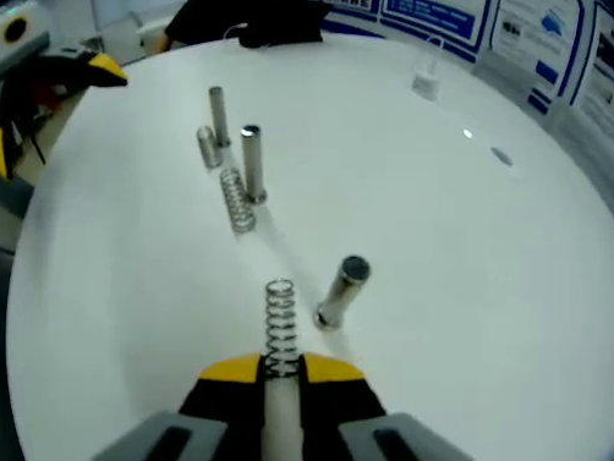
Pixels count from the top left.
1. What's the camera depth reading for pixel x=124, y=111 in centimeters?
~27.2cm
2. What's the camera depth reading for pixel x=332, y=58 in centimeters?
~44.9cm
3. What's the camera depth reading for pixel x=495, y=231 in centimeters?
~19.1cm
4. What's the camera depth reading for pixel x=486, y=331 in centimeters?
~13.4cm
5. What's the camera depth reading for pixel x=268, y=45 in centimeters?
~49.0cm
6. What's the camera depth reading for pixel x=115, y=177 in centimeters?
~18.8cm
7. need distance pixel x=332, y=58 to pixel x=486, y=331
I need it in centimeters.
~53.4cm
